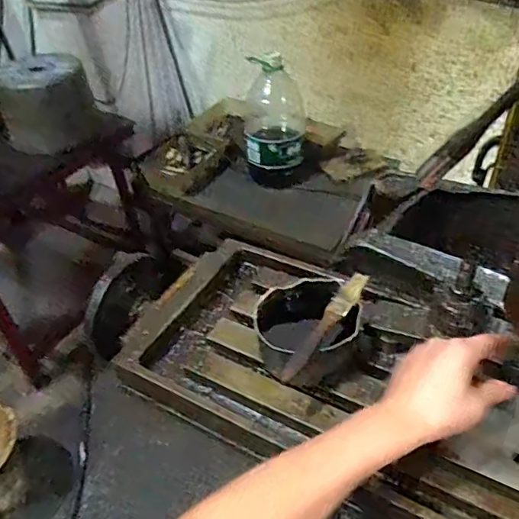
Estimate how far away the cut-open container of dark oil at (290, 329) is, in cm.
53.9
